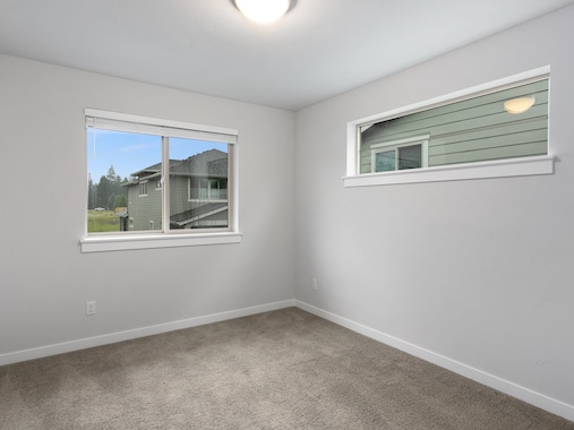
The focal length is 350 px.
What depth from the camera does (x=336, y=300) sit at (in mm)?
3815

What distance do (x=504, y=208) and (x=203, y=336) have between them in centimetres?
281

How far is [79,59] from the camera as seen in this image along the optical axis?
2874 millimetres

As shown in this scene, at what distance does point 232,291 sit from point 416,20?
3109mm

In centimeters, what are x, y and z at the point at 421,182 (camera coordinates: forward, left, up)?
(290, -113, 27)

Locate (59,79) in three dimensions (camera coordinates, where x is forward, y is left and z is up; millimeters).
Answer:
(3004, 1901, 1136)

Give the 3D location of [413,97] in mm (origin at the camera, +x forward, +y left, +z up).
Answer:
(2939, -1079, 995)

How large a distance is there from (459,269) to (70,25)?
126 inches

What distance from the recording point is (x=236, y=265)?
402 cm

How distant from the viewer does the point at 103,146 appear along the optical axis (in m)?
3.33

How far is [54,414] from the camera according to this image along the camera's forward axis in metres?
2.20

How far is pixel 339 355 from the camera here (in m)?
2.99

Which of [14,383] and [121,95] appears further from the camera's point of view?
[121,95]

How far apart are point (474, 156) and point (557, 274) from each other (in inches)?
39.3

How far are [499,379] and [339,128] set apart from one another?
8.56ft

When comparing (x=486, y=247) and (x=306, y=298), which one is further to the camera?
(x=306, y=298)

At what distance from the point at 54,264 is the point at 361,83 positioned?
3172mm

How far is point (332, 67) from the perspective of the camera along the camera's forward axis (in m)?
2.98

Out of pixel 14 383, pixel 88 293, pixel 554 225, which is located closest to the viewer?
pixel 554 225

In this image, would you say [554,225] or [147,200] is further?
[147,200]

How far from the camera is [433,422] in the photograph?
2058mm

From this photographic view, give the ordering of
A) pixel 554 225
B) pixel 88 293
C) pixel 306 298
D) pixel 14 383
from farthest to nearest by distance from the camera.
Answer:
1. pixel 306 298
2. pixel 88 293
3. pixel 14 383
4. pixel 554 225

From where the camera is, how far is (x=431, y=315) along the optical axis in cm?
284
